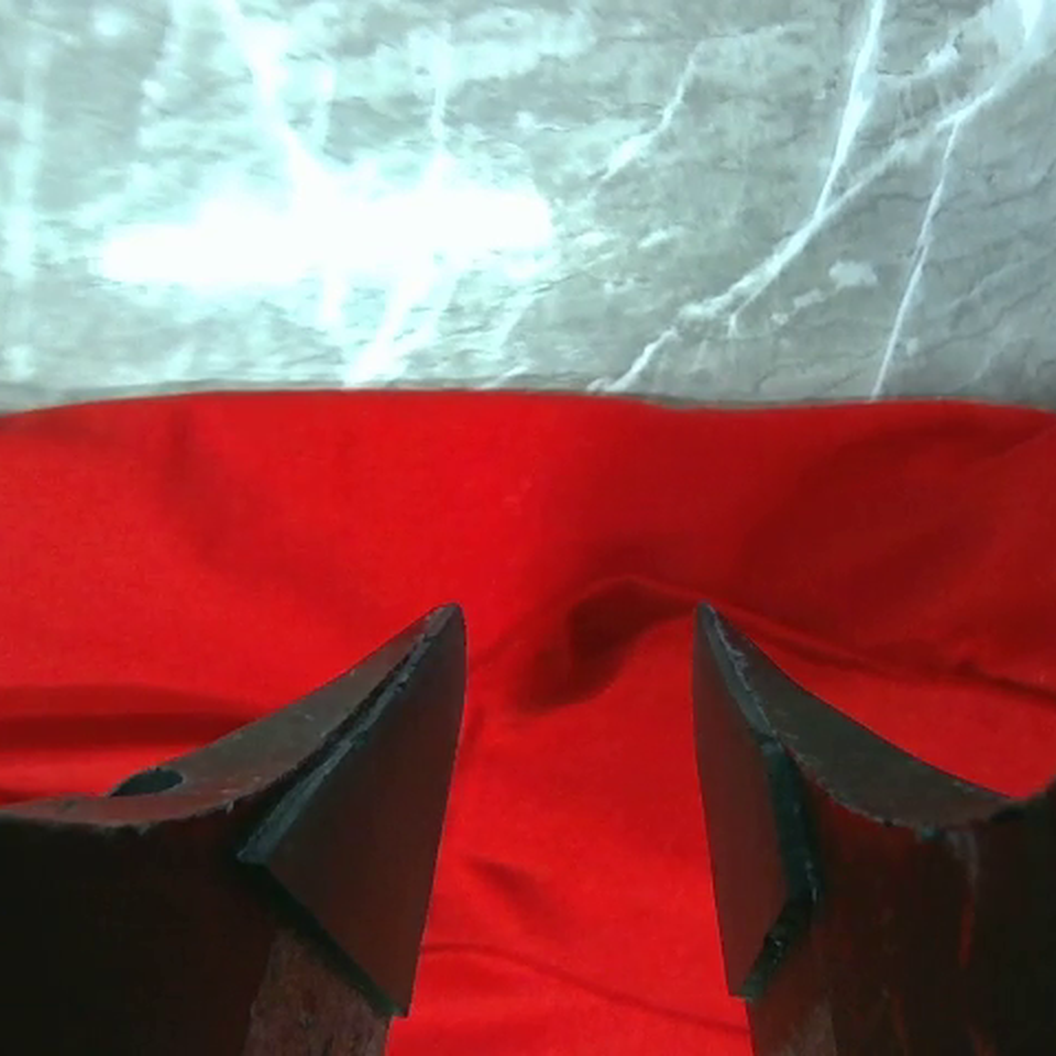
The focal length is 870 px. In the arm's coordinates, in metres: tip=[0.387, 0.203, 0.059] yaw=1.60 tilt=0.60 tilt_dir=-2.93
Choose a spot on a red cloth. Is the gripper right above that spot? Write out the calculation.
Red cloth: pixel (1030, 592)
Going straight down, the gripper lands at: (604, 558)
Gap right in the picture ≈ 0.085 m
Gap up in the picture ≈ 0.000 m
Picture right, in the arm's axes = (cos(yaw), sin(yaw)) = (cos(1.60), sin(1.60)) = (-0.029, 1.000)
Picture up, in the arm's axes = (-sin(yaw), cos(yaw)) = (-1.000, -0.029)
Move = gap right × picture right + gap up × picture up = 0.085 × (-0.029, 1.000) + 0.000 × (-1.000, -0.029) = (-0.002, 0.085) m
Target = tip + move = (0.387, 0.203) + (-0.002, 0.085) = (0.385, 0.288) m
Length of the move = √((-0.002)² + 0.085²) = 0.085 m
Lined up (within 0.02 m)? 0.085 ≥ 0.02, so no
